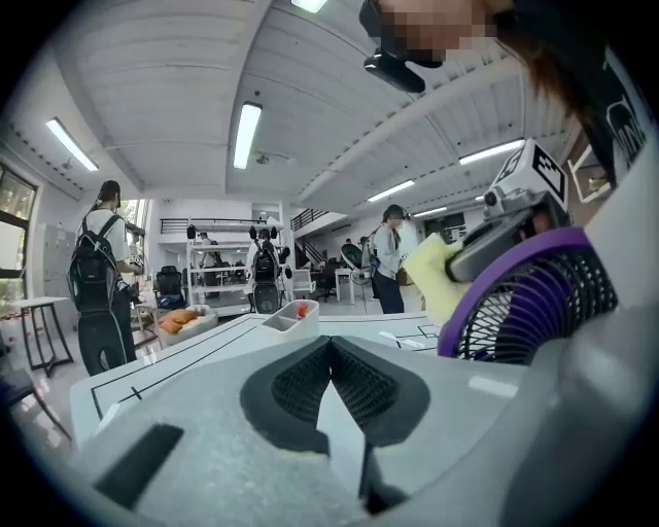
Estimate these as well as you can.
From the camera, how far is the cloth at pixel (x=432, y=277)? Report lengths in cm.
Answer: around 12.6cm
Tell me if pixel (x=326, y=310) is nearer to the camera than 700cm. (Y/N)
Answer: Y
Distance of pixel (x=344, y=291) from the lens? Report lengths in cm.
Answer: around 436.8cm
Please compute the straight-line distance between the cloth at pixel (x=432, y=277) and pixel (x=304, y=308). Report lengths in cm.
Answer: around 24.7cm
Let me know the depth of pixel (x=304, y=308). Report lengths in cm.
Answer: around 30.7cm
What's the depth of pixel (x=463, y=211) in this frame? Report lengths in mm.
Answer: around 4188mm
